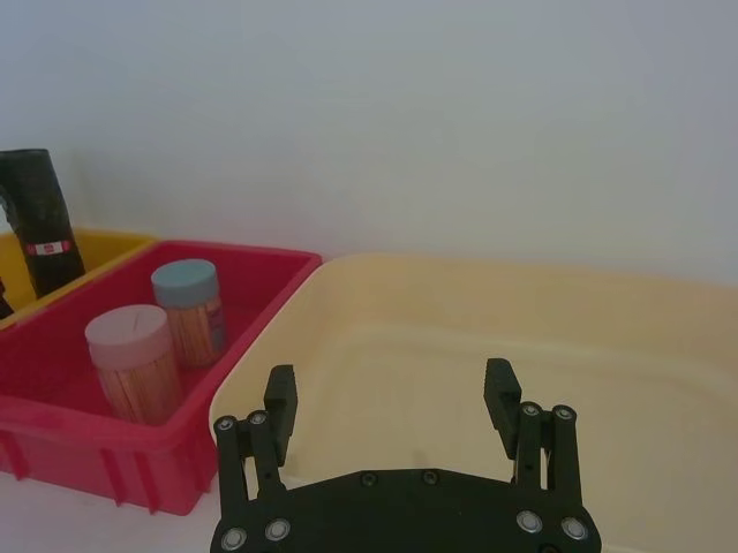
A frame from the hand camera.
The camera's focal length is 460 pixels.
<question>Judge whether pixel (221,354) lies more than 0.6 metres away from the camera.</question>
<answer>No</answer>
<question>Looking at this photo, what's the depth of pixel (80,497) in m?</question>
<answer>0.273 metres</answer>
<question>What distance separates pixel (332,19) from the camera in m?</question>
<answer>0.347 metres</answer>
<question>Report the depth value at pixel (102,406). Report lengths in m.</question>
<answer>0.337 metres</answer>
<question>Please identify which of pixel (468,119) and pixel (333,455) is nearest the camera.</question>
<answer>Pixel (333,455)</answer>
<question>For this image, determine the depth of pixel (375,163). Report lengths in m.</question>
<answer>0.389 metres</answer>
